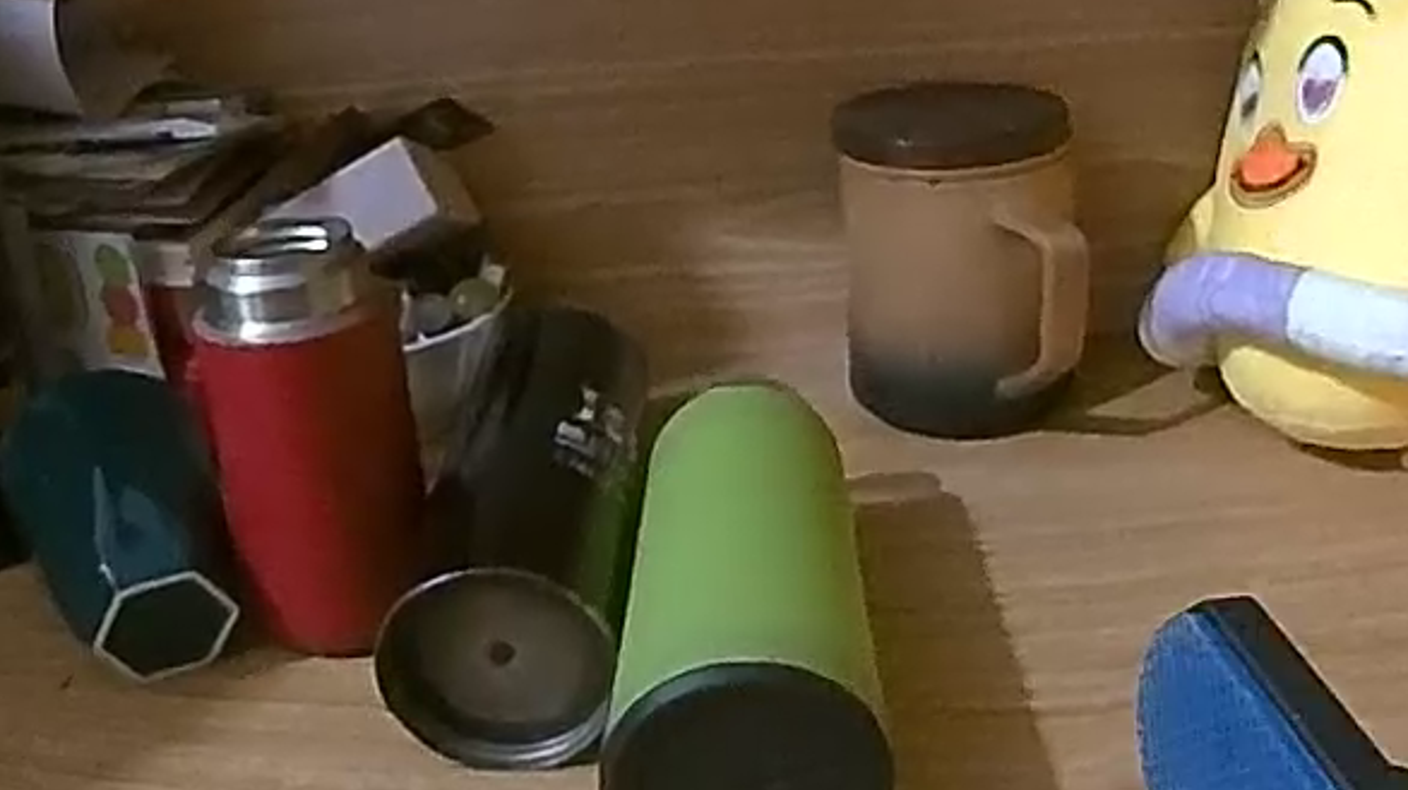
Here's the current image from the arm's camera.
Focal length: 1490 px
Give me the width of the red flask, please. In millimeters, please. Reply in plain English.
The true width of the red flask is 59 mm.
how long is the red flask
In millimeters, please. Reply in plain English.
Lengthwise, the red flask comes in at around 134 mm.
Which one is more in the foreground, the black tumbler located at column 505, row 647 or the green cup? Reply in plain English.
Looking at the black tumbler located at column 505, row 647 and the green cup, what sits nearer the lens is the green cup.
